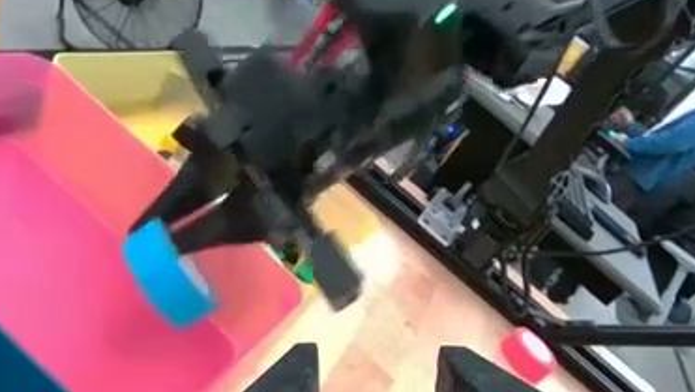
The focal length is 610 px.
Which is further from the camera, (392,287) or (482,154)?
(482,154)

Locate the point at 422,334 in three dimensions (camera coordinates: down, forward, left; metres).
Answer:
(0.138, 0.597, -0.074)

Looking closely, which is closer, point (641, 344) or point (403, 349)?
point (403, 349)

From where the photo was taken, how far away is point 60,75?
421 millimetres

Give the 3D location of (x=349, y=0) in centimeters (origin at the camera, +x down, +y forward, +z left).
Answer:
(-8.6, 28.0, 0.0)

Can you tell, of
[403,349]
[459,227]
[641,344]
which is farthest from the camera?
[459,227]

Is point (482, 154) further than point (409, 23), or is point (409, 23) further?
point (482, 154)

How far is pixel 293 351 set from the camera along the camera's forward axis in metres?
0.101

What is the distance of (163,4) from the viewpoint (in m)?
2.536

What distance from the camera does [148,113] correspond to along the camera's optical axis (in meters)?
0.587

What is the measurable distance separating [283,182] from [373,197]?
0.461 m

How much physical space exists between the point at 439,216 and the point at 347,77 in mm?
509

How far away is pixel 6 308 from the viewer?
32.4cm

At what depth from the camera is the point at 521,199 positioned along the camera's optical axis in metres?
0.725

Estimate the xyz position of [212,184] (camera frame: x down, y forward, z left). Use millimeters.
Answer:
(-6, 343, 77)

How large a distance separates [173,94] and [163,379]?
0.326 m

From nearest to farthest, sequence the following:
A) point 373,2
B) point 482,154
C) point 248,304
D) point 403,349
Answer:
point 373,2
point 248,304
point 403,349
point 482,154

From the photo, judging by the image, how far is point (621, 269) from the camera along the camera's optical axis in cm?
104.9

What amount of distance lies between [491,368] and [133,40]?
2.763m

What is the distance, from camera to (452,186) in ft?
3.560

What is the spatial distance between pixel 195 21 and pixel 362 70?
7.845ft

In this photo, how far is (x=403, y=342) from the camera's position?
0.561 m
